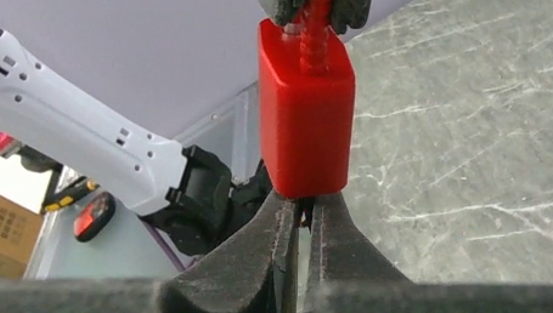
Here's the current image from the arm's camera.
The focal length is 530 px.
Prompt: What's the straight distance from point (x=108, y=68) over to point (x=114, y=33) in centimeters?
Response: 6.5 centimetres

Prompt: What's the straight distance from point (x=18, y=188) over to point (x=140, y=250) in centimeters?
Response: 272.8 centimetres

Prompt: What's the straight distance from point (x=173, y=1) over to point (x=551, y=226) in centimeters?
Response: 54.6 centimetres

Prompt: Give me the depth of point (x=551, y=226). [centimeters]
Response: 39.6 centimetres

